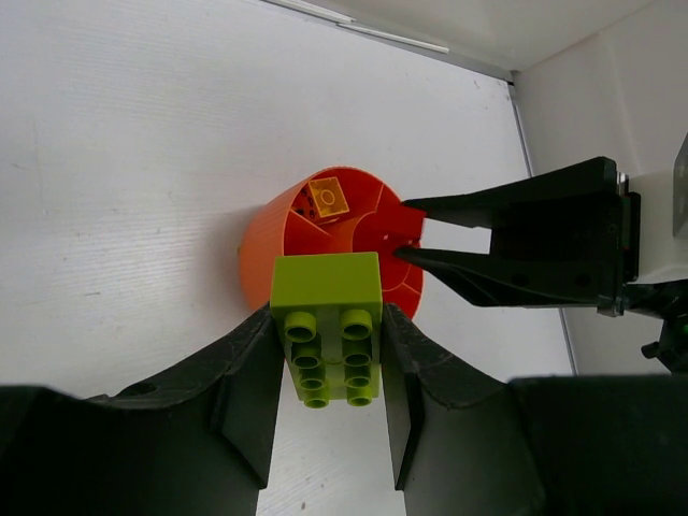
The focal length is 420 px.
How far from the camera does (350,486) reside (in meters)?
0.410

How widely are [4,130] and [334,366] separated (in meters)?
0.294

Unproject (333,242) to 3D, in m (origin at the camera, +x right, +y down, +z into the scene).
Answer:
(-0.010, -0.016, 0.318)

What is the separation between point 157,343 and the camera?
32.0 cm

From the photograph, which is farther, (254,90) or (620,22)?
(620,22)

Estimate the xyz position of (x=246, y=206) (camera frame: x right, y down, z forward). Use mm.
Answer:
(-92, -52, 387)

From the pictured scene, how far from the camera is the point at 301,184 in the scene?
12.42 inches

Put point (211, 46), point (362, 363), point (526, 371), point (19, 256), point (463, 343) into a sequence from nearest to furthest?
point (362, 363) < point (19, 256) < point (211, 46) < point (463, 343) < point (526, 371)

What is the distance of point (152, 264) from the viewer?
0.327 metres

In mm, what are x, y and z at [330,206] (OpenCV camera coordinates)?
(-14, -48, 356)

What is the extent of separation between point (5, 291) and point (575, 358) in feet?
2.722

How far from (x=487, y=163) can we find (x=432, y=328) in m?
0.306

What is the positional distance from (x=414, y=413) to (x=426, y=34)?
67.2 cm

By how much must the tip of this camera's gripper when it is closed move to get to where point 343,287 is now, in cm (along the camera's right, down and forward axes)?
(0.5, -0.9, -2.8)

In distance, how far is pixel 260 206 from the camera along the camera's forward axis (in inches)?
15.58

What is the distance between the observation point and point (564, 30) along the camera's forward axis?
2.282 ft

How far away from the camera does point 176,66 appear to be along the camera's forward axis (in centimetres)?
36.6

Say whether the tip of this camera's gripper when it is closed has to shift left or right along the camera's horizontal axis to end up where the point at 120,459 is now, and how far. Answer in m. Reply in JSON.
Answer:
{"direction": "left", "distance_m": 0.020}

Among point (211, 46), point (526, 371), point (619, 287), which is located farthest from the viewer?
point (526, 371)

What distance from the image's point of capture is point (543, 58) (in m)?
0.785

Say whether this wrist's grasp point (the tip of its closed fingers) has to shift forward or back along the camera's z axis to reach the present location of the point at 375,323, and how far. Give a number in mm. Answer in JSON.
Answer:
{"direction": "back", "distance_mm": 24}

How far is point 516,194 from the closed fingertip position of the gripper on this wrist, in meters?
0.159

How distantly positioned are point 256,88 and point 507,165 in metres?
0.471

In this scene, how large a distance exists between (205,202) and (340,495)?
0.984ft

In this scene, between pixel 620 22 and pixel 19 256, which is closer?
pixel 19 256

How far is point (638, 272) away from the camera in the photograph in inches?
8.57

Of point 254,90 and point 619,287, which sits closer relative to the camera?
point 619,287
